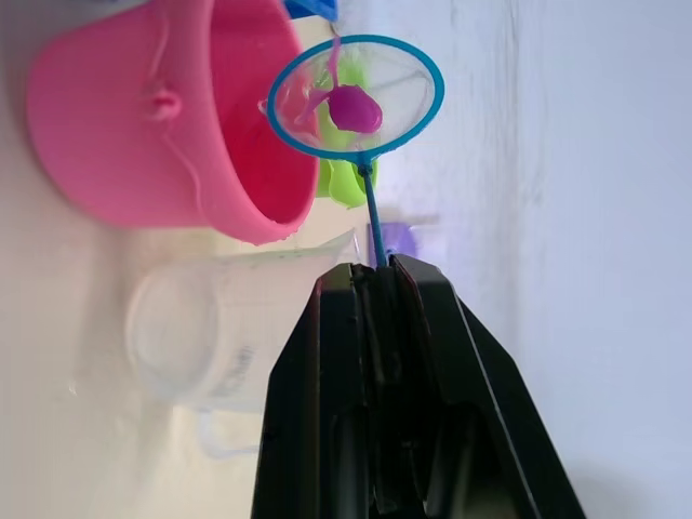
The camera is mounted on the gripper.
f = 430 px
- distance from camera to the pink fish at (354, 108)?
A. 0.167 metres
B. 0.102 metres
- A
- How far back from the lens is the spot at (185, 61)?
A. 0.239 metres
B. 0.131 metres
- B
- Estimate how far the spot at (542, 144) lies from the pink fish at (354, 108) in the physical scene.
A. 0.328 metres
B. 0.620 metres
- B
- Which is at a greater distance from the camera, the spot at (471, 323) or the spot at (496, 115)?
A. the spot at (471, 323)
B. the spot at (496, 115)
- B
